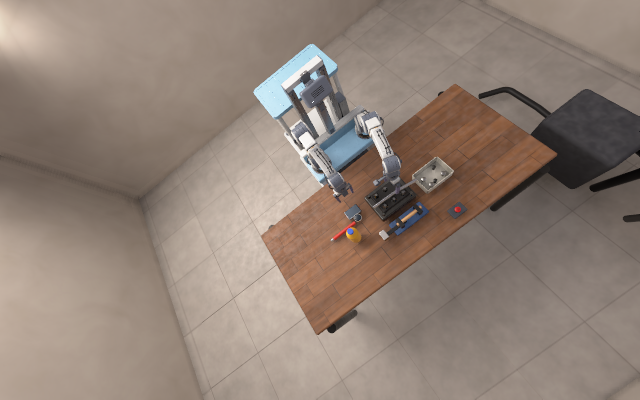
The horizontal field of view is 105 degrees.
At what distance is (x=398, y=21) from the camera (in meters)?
2.92

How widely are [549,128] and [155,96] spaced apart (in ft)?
10.74

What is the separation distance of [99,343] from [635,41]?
4.66 m

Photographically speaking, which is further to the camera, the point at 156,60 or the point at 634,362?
the point at 156,60

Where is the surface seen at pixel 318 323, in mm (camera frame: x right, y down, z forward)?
(-8, 684, 1373)

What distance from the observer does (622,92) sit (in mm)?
2015

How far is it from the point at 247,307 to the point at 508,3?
3.94m

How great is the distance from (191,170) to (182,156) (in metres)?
0.21

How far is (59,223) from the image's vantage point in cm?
218.9

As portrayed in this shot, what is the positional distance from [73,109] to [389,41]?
3228mm

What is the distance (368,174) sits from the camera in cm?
155.7

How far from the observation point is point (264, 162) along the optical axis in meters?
2.86

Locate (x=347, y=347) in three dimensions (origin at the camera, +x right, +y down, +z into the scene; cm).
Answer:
(22.5, 120.8, 203.2)

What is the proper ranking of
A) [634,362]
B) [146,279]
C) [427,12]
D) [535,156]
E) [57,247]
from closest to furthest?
[535,156] < [634,362] < [57,247] < [146,279] < [427,12]

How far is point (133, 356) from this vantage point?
1985mm

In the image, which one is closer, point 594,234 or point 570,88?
point 594,234

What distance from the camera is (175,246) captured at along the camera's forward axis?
2866mm

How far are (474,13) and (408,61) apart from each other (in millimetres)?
838

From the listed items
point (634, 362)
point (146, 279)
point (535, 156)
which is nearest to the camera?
point (535, 156)

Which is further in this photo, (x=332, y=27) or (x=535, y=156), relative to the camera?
(x=332, y=27)

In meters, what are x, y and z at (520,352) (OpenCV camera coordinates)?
(1.383, 1.052, 1.712)

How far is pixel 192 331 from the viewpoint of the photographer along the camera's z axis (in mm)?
2478

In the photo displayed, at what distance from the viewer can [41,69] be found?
1.90m
